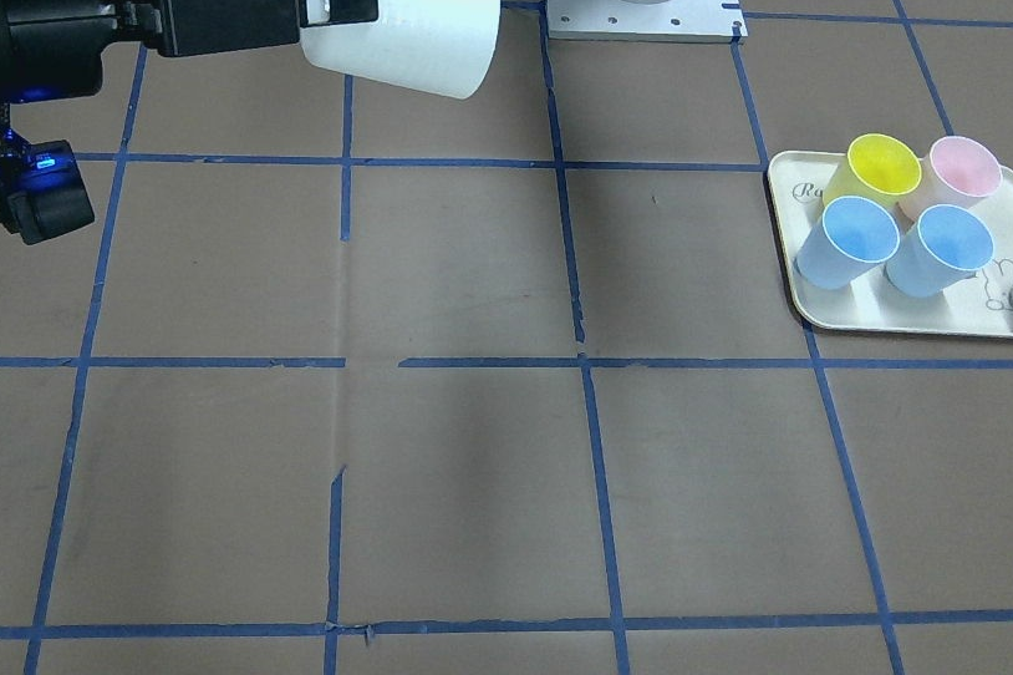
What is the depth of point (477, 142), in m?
0.99
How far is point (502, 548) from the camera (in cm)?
76.9
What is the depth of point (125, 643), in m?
0.72
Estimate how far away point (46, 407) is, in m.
0.81
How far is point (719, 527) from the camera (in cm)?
79.3
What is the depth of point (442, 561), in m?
0.77
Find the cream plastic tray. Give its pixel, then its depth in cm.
(799, 182), 98.0 cm
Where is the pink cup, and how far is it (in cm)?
(956, 171), 94.4 cm
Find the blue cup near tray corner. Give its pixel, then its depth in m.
(851, 233), 0.906 m
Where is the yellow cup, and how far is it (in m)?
(877, 167), 0.939 m
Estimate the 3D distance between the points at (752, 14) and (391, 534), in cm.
78.6
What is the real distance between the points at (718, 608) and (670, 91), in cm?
57.7
